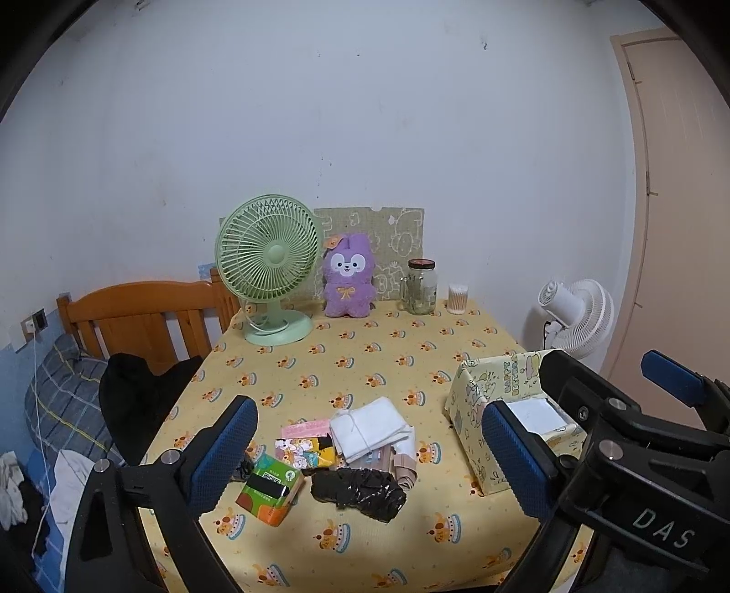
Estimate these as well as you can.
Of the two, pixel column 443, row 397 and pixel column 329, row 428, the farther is pixel column 443, row 397.
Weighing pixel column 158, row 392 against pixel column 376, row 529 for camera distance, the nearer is pixel column 376, row 529.
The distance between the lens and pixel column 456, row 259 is 32.6 inches.
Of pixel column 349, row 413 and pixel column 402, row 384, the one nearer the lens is pixel column 349, row 413.
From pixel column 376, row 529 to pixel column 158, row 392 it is 33.8 inches.
